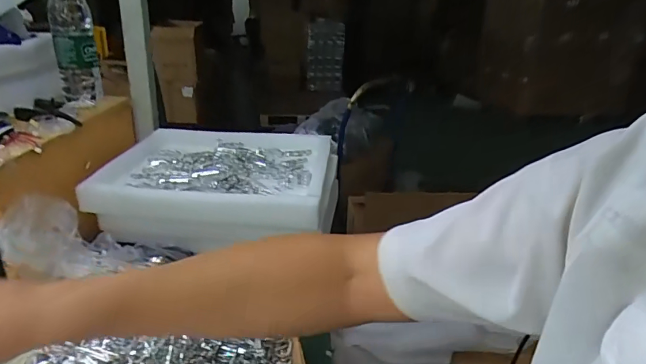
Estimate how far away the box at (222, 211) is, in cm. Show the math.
Edges: (76, 186), (337, 196)
Real size ≈ 45.5 cm
Size in pixels = √((337 − 76)² + (196 − 186)²) = 261 px
Focal length ≈ 450 px
Depth = focal length × real size ÷ size in pixels = 450 × 45.5 ÷ 261 = 78.4 cm
